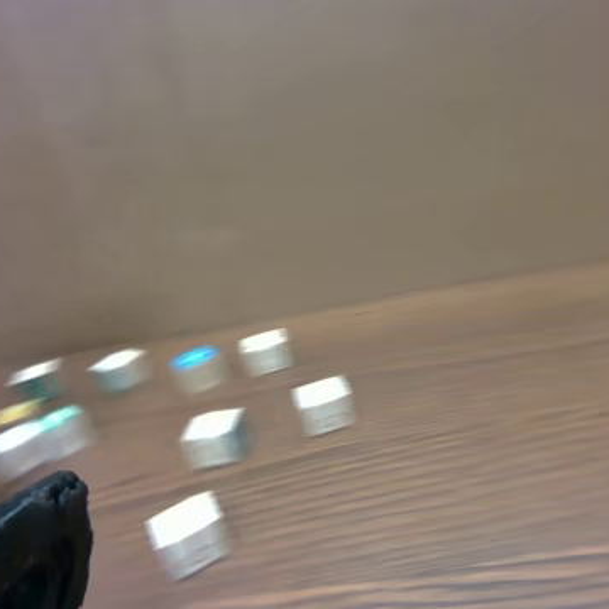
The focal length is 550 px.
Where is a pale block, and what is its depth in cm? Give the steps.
Pixel: (188, 532)
Opposite edges: (175, 505), (205, 566)
Size in pixels = sqrt((205 - 175)^2 + (566 - 505)^2) = 68 px
Actual size ≈ 4.0 cm
Depth = focal length * actual size / size in pixels = 550 * 4.0 / 68 = 32.4 cm
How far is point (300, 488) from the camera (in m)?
0.38
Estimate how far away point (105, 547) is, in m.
0.36
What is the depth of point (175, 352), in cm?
60.8
